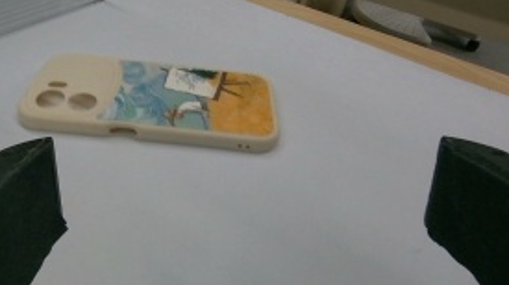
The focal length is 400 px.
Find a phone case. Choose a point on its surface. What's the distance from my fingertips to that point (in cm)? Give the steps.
Where the fingertips would meet: pixel (240, 151), depth ≈ 11.2 cm
Phone case: pixel (95, 95), depth ≈ 26.5 cm
Ahead = object depth - fingertip depth = 26.5 - 11.2 = 15.3 cm
Right of the fingertips ≈ -8.3 cm
Down from the fingertips ≈ -2.8 cm
Straight-line distance = √(ahead² + right² + down²) = √(15.3² + (-8.3)² + (-2.8)²) = 17.6 cm
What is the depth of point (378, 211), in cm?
22.6
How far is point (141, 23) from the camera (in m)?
0.385
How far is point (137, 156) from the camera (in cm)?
24.2
